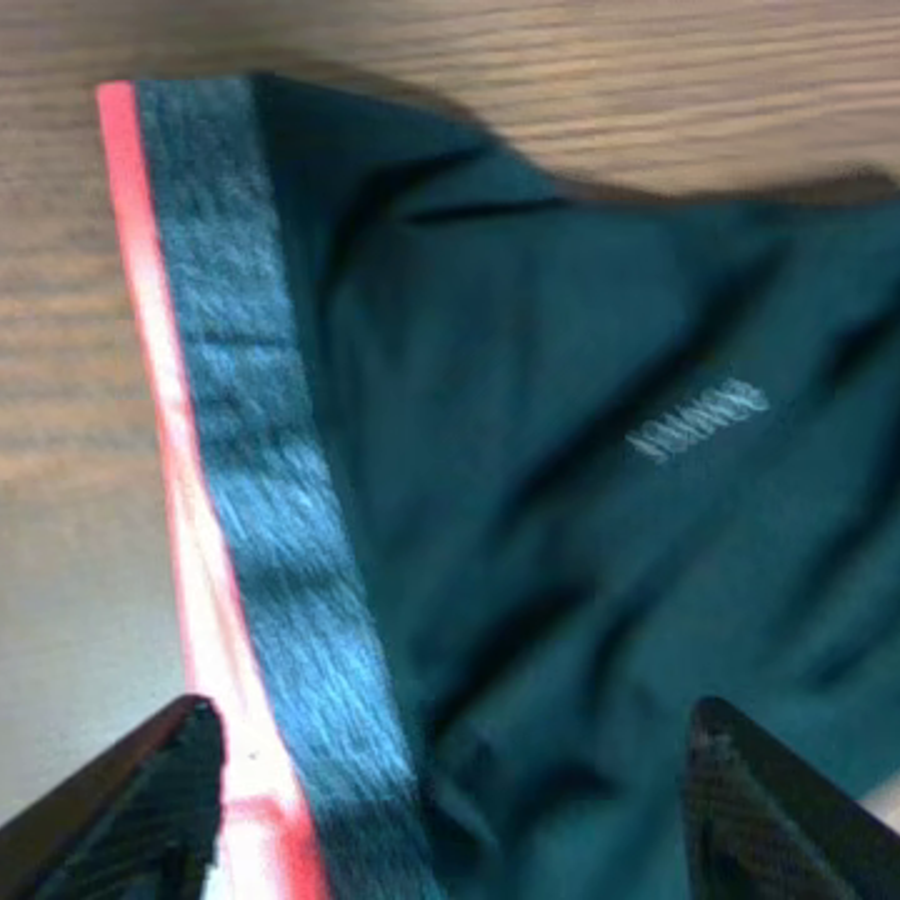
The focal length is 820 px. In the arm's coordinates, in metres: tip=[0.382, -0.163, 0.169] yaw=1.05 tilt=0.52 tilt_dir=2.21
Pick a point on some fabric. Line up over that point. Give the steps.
Fabric: pixel (648, 458)
Spot straight below the gripper: (320, 564)
Error right in the image ~ 0.116 m
Error up in the image ~ 0.034 m
Image right, in the arm's axes = (cos(yaw), sin(yaw)) = (cos(1.05), sin(1.05)) = (0.498, 0.867)
Image up, in the arm's axes = (-sin(yaw), cos(yaw)) = (-0.867, 0.498)
Move = error right * image right + error up * image up = 0.116 * (0.498, 0.867) + 0.034 * (-0.867, 0.498) = (0.028, 0.118) m
Goal = tip + move = (0.382, -0.163) + (0.028, 0.118) = (0.410, -0.045) m
Distance to move = sqrt(0.028**2 + 0.118**2) = 0.121 m
Already lined up (within 0.02 m)? 0.121 >= 0.02, so no
